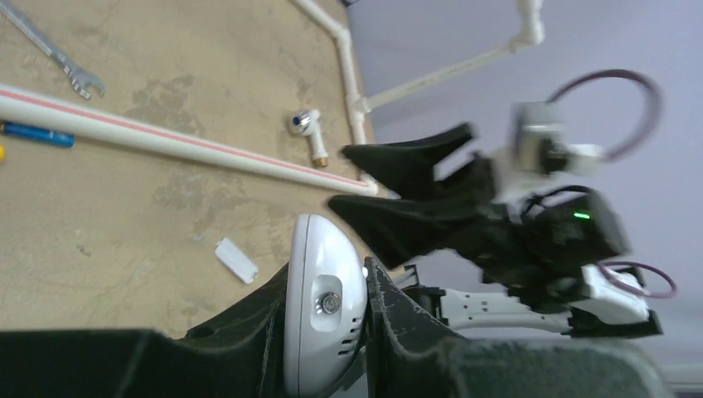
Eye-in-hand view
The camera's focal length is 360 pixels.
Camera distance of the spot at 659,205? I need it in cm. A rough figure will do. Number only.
70
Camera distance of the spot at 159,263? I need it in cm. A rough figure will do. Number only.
34
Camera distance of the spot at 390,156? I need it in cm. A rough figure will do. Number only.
33
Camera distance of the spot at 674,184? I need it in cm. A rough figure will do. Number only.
69
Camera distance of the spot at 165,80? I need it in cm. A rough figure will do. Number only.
40
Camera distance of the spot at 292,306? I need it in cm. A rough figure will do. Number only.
9
